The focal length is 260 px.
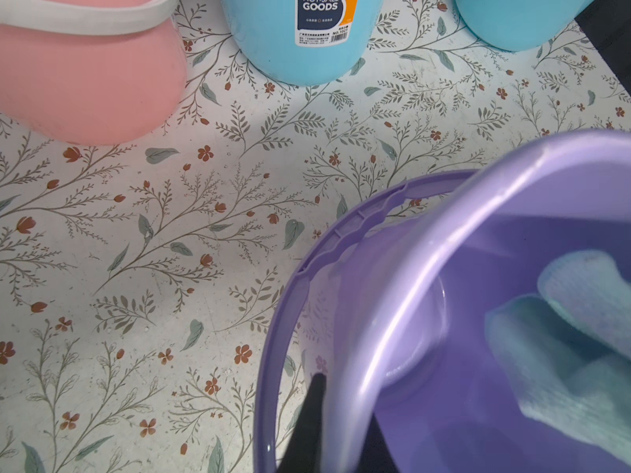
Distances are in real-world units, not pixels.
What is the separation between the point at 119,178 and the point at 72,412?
0.655 ft

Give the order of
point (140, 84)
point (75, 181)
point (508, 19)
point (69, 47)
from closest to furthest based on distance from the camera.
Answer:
point (69, 47) < point (140, 84) < point (75, 181) < point (508, 19)

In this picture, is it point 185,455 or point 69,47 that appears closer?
point 69,47

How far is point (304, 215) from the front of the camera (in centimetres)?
29.2

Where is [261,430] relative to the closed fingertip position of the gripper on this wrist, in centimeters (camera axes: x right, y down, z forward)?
(-3.0, 2.8, 2.2)

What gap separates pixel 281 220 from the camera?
11.38 inches

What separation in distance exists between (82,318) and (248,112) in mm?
250

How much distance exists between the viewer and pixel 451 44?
36.3 centimetres

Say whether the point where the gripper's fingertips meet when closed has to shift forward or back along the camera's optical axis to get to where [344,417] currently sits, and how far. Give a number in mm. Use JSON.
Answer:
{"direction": "back", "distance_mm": 35}

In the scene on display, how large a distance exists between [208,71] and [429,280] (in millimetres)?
353

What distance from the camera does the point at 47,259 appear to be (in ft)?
0.86

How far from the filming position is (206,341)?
259mm

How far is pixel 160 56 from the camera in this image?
0.764 ft

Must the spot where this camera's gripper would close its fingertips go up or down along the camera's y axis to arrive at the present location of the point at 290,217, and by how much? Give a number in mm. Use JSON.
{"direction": "up", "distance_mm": 69}

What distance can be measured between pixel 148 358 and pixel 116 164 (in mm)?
185

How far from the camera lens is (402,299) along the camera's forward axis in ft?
0.20

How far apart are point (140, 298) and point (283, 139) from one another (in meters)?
0.21

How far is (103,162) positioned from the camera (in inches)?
11.28

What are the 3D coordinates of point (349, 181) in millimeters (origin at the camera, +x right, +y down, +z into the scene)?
(40, -59, 305)

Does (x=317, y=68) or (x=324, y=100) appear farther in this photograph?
(x=324, y=100)

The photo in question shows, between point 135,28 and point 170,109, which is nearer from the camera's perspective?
point 135,28

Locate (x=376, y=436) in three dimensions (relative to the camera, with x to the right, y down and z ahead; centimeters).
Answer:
(1.5, 4.7, 6.5)

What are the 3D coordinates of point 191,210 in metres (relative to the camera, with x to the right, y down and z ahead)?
(-0.127, -0.025, 0.284)

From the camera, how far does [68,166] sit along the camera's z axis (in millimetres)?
283

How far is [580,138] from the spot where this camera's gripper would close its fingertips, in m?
0.10

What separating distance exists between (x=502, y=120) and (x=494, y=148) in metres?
0.05

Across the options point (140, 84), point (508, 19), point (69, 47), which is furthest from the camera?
point (508, 19)
